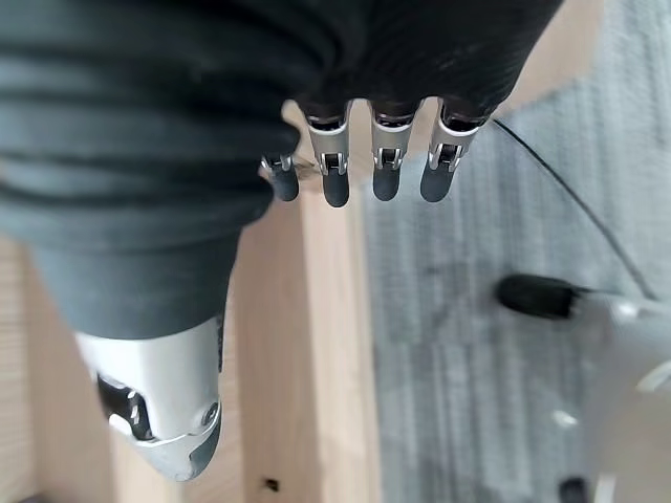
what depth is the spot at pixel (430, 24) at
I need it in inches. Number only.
2.4

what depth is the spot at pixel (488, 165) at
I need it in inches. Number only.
23.8

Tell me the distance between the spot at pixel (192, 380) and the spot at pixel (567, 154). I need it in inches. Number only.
26.8

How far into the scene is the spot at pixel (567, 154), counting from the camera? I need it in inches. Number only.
21.6

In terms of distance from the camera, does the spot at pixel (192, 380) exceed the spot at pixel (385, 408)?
no

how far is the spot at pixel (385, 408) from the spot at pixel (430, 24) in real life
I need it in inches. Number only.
29.1

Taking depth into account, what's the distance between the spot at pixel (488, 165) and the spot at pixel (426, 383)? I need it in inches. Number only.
17.0

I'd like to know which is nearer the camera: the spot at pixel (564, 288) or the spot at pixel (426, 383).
spot at pixel (564, 288)

